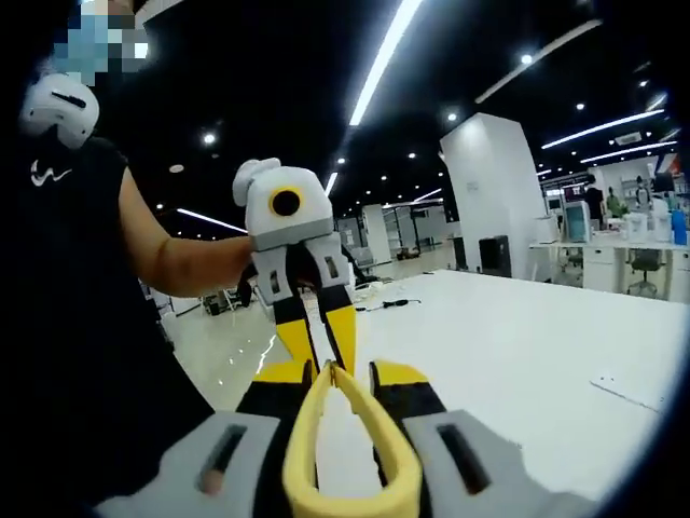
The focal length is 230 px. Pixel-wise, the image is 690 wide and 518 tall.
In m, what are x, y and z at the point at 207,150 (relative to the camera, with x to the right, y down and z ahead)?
(-1.893, -1.569, 2.532)

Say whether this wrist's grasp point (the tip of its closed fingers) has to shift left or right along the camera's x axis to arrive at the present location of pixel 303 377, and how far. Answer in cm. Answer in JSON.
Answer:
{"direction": "left", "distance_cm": 2.8}

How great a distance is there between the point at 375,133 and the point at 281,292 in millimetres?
3539

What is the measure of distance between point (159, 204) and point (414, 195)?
567.1cm

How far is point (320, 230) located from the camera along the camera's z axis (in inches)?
7.92

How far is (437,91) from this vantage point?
2005 millimetres

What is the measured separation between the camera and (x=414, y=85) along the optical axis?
6.351 ft

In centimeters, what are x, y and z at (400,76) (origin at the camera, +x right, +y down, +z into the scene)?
(63.7, -199.5, 178.0)

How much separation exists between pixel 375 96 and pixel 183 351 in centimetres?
453.2

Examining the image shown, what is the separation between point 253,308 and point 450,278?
505.8 centimetres

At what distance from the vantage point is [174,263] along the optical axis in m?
0.28

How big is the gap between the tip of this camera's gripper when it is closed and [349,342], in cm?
1.4

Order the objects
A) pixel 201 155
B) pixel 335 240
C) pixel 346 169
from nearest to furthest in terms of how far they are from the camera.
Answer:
pixel 335 240, pixel 201 155, pixel 346 169

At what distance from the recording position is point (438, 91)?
2.00m

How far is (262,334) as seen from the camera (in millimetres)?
3417

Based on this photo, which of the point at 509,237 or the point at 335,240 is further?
the point at 509,237

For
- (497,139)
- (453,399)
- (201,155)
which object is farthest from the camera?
(201,155)

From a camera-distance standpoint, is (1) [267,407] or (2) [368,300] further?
(2) [368,300]

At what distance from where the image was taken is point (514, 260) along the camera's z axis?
7.262ft

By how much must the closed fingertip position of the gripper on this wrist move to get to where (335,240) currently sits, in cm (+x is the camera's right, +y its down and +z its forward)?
(-1.6, -7.4, 7.5)

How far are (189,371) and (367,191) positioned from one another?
15.762 feet

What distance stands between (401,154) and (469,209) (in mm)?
1755

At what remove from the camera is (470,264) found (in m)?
3.04

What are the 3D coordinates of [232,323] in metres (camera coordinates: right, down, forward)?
(-2.308, 1.308, 4.302)

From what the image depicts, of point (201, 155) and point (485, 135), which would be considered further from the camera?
point (201, 155)

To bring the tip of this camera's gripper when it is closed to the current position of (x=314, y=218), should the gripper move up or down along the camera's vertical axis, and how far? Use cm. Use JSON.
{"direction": "up", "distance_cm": 9.2}

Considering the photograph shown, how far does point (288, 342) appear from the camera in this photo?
141 millimetres
